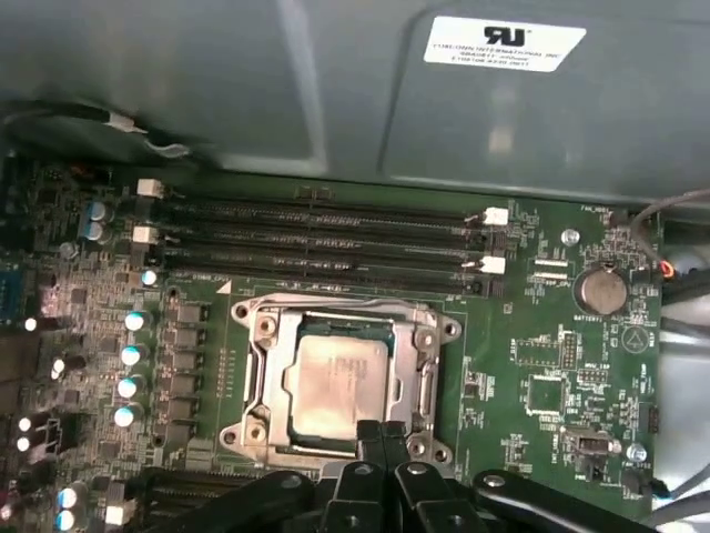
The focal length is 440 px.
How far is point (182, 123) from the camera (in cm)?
16.3
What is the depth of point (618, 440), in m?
0.185
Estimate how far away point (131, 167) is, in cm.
20.3
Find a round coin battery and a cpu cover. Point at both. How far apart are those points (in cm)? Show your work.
Round coin battery: pixel (605, 291), depth ≈ 19.4 cm
Cpu cover: pixel (424, 372), depth ≈ 19.1 cm
Difference across the image ≈ 8.8 cm
Depth difference = 19.4 − 19.1 = 0.3 cm
Total distance = √(difference across the image² + depth difference²) = √(8.8² + 0.3²) = 8.8 cm
